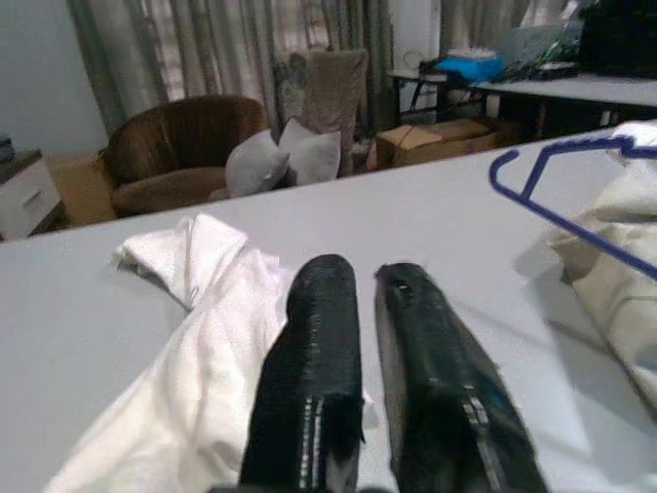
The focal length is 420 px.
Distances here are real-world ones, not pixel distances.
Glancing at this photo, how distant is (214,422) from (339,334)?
0.171 meters

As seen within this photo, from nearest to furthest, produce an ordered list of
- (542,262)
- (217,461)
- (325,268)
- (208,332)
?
(325,268) < (217,461) < (208,332) < (542,262)

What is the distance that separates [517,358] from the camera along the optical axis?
0.982ft

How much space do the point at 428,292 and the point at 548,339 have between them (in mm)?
280

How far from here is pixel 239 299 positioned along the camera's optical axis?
0.313m

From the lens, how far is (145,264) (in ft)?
1.473

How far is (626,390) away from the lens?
266mm

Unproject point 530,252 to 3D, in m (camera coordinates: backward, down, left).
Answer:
(-0.427, 0.000, -0.205)

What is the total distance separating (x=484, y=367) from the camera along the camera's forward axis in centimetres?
6.5

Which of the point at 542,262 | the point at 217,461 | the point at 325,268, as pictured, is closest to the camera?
the point at 325,268

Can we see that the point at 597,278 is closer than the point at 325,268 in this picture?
No

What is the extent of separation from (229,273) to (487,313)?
0.713 ft

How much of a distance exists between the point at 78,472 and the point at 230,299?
0.138 meters

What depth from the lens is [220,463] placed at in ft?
0.651

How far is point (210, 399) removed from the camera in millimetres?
232

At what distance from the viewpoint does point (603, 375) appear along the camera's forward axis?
279mm

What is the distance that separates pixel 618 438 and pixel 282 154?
1184mm

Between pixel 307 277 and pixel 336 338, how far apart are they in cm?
2.4

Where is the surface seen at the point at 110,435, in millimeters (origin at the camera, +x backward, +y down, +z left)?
(-228, 100, 121)

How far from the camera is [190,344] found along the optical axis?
28.2 centimetres

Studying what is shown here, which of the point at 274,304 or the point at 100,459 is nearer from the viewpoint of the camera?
the point at 100,459

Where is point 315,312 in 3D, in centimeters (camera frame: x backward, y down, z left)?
(-7.3, 1.1, 0.3)

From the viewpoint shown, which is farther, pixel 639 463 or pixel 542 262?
pixel 542 262
